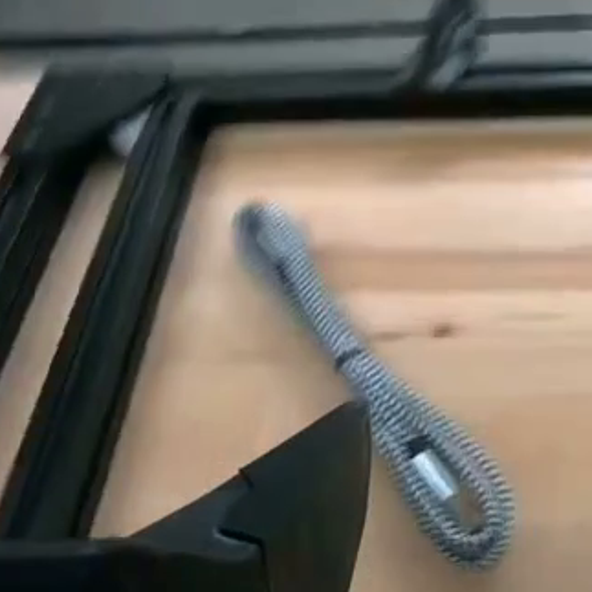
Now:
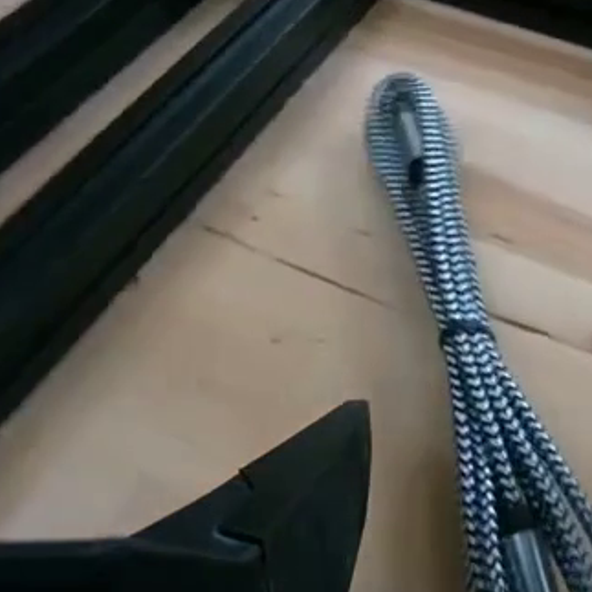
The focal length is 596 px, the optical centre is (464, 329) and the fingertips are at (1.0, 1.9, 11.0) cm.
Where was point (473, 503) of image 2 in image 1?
[387, 452]
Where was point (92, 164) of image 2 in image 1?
[72, 344]
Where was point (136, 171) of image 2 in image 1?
[101, 342]
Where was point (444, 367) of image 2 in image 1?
[346, 381]
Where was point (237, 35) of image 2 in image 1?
[124, 220]
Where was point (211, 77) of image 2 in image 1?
[118, 259]
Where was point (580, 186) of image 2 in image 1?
[397, 230]
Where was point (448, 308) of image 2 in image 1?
[335, 346]
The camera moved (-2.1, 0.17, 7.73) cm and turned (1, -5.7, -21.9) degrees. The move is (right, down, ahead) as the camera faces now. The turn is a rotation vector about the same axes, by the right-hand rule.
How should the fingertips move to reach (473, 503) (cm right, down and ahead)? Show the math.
Same point in image 1: (387, 452)
Lens distortion: small
With the camera's turn undone = (387, 452) rotated by (-1, 5.7, 21.9) degrees = (403, 435)
Shift in x = 403 - 473 = -70 px
Pixels from centre = 403 - 464 = -61 px
Depth = (focal length × move right - pixels from centre × move ahead) / shift = (596 × (-2.1) - (-61) × 7.73) / (-70) = (-1251.6 - (-471.53)) / (-70) = -780.07 / (-70) = 11.1 cm
Right of the camera = (x - centre x) × depth / focal length = (473 - 464) × 11.1 / 596 = 0.2 cm
Down from the camera = (y - centre y) × depth / focal length = (503 - 329) × 11.1 / 596 = 3.2 cm
Offset = (right, down, depth) - fingertips = (0.2, 3.2, 11.1) - (1.0, 1.9, 11.0) = (-0.8, 1.3, 0.1) cm
Would closing now pinch that exact spot? maybe
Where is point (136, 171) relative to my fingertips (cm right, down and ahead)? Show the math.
Same point in image 1: (101, 342)
Lens distortion: small
With the camera's turn undone = (101, 342) rotated by (-1, 5.7, 21.9) degrees = (195, 233)
Shift in y = 233 - 171 = 62 px
Pixels from centre = 233 - 329 = -96 px
Depth = (focal length × move down - pixels from centre × move ahead) / shift = (596 × 0.17 - (-96) × 7.73) / 62 = (101.32 - (-742.08)) / 62 = 843.4 / 62 = 13.6 cm
Right of the camera = (x - centre x) × depth / focal length = (136 - 464) × 13.6 / 596 = -7.5 cm
Down from the camera = (y - centre y) × depth / focal length = (171 - 329) × 13.6 / 596 = -3.6 cm
Offset = (right, down, depth) - fingertips = (-7.5, -3.6, 13.6) - (1.0, 1.9, 11.0) = (-8.5, -5.5, 2.6) cm
Would closing now pinch that exact spot? no
